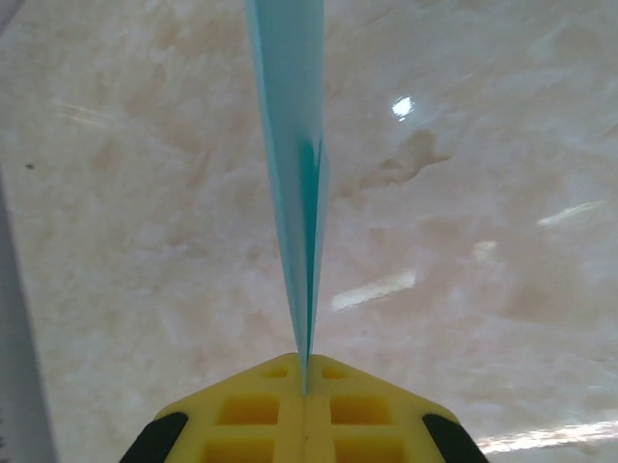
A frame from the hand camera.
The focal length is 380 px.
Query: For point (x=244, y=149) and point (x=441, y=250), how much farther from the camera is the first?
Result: Depth-wise, point (x=244, y=149) exceeds point (x=441, y=250) by 7.5 centimeters.
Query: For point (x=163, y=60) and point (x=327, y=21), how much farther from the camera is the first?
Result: Depth-wise, point (x=163, y=60) exceeds point (x=327, y=21) by 8.5 centimeters.
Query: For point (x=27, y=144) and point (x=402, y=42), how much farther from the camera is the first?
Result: Depth-wise, point (x=27, y=144) exceeds point (x=402, y=42) by 23.4 centimeters.
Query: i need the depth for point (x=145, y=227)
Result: The camera's distance to point (x=145, y=227) comes out to 38.3 centimeters.
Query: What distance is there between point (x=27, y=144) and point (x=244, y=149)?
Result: Between point (x=27, y=144) and point (x=244, y=149), the distance is 36.0 centimeters.
